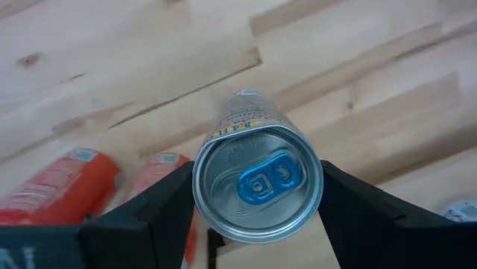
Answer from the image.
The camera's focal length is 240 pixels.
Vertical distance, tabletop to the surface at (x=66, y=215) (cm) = 9
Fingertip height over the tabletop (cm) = 15
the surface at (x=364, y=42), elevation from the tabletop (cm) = 0
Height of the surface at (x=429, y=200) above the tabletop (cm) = 5
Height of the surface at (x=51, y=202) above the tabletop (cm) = 9
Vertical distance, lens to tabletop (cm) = 25
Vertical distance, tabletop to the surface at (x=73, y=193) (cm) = 7
